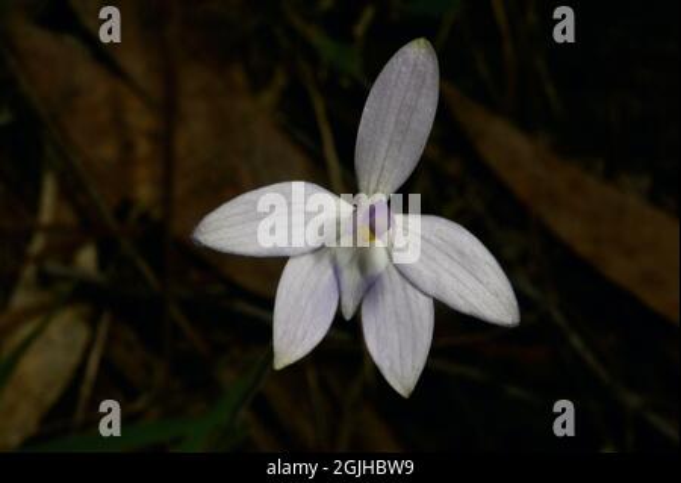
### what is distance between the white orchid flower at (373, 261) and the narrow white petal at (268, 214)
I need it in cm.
1.1 centimetres

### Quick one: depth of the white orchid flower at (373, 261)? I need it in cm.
11.7 centimetres

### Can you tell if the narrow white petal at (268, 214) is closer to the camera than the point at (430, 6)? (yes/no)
yes

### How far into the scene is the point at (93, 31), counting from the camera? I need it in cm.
15.4 centimetres

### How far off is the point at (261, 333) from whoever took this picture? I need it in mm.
155 millimetres

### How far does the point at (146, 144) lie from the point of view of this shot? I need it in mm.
152 millimetres

